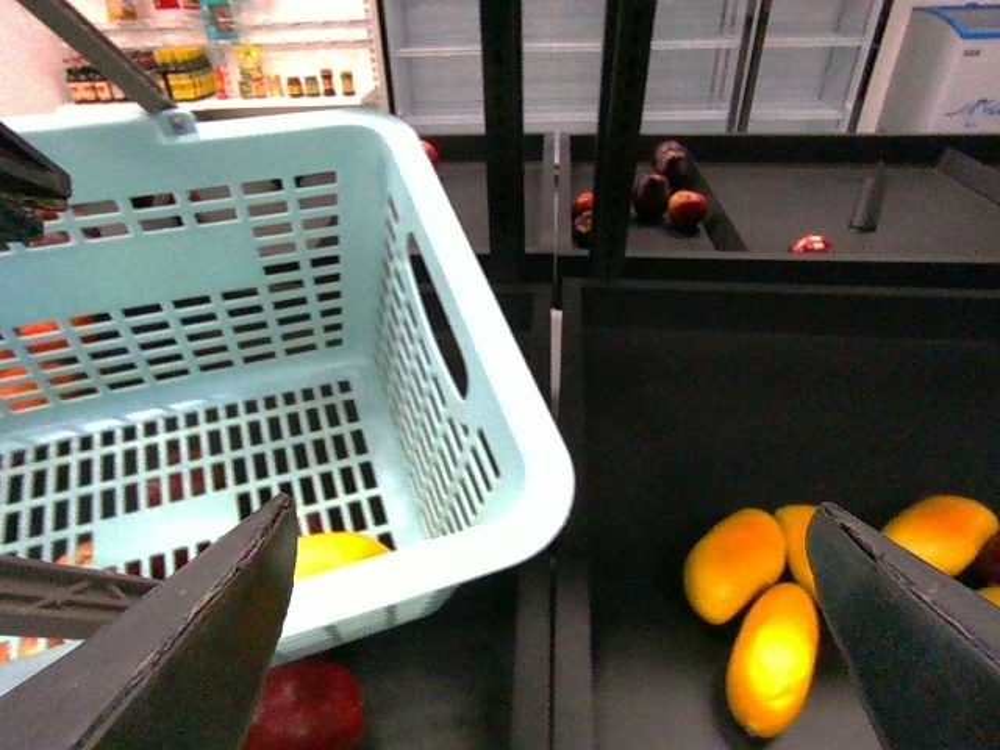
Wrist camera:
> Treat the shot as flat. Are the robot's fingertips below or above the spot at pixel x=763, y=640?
above
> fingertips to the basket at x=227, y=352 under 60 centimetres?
yep
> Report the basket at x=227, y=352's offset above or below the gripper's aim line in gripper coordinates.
13.5 centimetres down
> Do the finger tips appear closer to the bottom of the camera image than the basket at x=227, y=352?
yep
